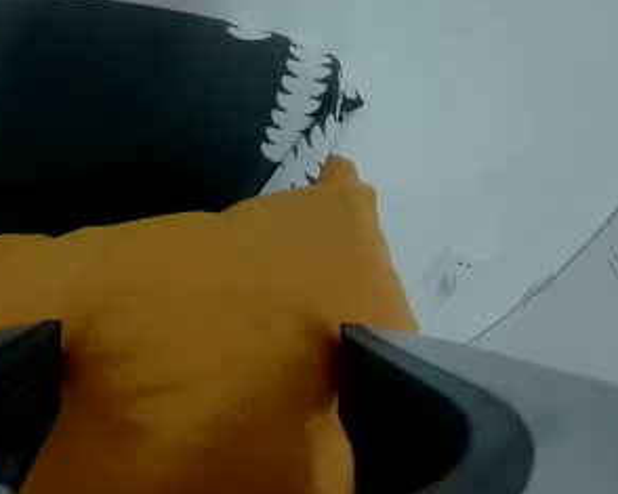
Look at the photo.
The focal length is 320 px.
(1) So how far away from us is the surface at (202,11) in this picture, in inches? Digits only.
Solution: 11.1
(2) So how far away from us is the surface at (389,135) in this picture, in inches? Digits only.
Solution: 15.9
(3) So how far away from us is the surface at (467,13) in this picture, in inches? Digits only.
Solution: 11.6
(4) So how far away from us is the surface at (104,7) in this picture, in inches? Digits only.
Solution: 9.3
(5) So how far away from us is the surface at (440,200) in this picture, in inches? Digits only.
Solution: 18.6
